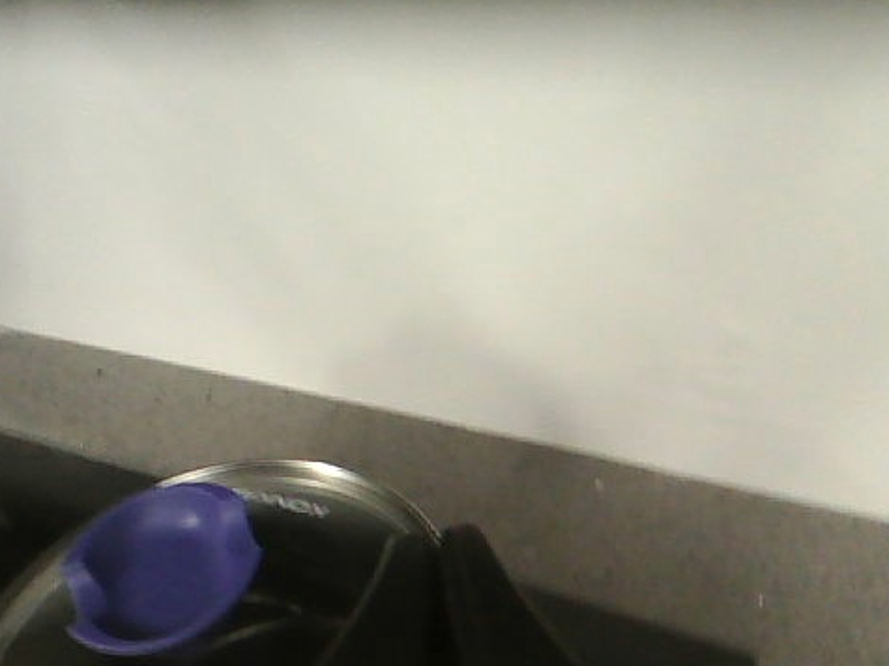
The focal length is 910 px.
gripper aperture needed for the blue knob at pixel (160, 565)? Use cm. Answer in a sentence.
The physical width of the blue knob at pixel (160, 565) comes out to 5.8 centimeters.
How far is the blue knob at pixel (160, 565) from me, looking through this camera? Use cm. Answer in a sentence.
The blue knob at pixel (160, 565) lies at roughly 28.2 centimeters from the camera.
